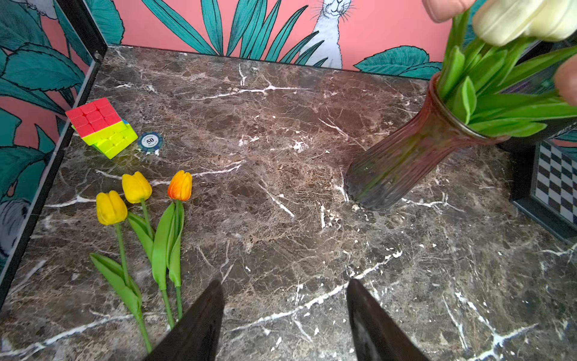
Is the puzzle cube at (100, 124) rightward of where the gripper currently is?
no
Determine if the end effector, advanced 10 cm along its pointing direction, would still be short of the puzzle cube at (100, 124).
yes
